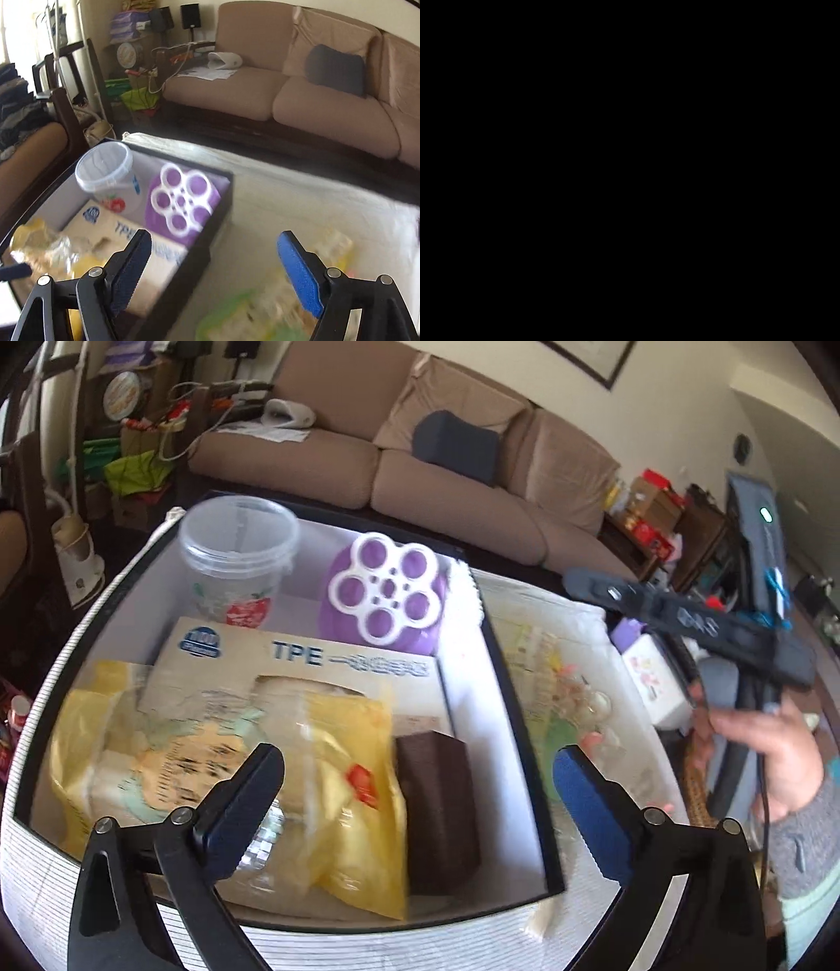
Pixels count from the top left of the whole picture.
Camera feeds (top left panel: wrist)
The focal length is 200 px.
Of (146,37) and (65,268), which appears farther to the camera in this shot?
(146,37)

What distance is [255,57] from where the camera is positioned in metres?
1.143

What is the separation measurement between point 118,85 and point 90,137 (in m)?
0.594

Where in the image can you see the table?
[284,189]

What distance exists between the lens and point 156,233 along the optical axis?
0.300 meters

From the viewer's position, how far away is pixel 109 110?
1240mm

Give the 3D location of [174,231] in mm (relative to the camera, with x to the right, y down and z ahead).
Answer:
(-57, 96, 300)

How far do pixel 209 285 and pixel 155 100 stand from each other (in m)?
1.199

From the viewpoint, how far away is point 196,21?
125.4 cm

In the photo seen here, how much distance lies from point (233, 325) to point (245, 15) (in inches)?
60.46

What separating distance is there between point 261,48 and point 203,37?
584 mm

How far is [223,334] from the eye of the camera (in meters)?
0.189

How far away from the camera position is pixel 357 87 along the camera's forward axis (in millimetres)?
790

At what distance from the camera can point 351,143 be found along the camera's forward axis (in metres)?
0.684

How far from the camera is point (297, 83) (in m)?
0.893

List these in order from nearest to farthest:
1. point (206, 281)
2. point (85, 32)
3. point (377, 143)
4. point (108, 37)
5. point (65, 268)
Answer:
point (65, 268) < point (206, 281) < point (377, 143) < point (85, 32) < point (108, 37)

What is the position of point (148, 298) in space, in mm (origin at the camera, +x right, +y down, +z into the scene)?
(-83, 167, 214)

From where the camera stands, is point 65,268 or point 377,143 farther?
point 377,143
